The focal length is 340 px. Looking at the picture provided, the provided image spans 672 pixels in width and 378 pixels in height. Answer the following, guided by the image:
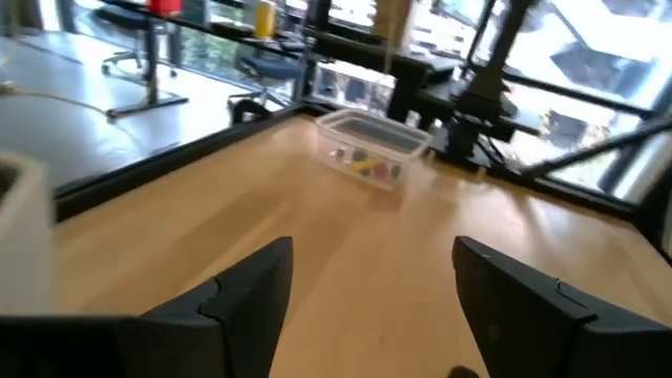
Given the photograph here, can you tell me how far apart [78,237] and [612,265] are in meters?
0.679

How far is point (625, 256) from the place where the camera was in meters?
0.535

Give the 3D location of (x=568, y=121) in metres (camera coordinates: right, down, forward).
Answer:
(1.595, -0.492, 2.339)

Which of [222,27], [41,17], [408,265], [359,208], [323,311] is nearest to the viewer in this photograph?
[323,311]

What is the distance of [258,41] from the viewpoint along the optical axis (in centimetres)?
202.6

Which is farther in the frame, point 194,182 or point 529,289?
point 194,182

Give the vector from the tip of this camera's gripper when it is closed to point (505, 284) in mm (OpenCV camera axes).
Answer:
(26, 1, -36)

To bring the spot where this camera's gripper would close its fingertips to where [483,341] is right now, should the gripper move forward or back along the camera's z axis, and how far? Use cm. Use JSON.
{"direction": "back", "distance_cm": 2.6}

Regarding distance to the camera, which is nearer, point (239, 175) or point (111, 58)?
point (239, 175)

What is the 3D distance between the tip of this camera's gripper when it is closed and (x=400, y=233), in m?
0.345

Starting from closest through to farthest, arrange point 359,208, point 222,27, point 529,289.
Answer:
1. point 529,289
2. point 359,208
3. point 222,27

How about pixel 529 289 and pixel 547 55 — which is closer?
pixel 529 289

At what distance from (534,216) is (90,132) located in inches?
108.34

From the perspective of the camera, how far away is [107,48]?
403.8 centimetres

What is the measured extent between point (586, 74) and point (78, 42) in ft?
17.355

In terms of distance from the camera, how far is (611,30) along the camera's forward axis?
214.2 centimetres

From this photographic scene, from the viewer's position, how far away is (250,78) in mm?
3370

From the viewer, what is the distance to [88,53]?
12.605 ft

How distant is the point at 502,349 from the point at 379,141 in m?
0.612

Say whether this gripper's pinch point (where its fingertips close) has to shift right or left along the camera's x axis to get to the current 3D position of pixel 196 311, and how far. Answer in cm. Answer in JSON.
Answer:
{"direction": "left", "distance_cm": 3.5}

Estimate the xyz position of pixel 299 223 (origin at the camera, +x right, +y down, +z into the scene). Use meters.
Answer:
(-0.048, 0.038, 0.413)

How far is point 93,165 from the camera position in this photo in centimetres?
199.8

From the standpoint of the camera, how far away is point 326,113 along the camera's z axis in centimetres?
78.6

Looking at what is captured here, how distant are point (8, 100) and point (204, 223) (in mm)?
3178

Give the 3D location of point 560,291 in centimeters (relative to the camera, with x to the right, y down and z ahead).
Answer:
(4.5, 2.0, 6.8)

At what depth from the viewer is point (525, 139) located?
890mm

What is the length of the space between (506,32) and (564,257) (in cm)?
43.2
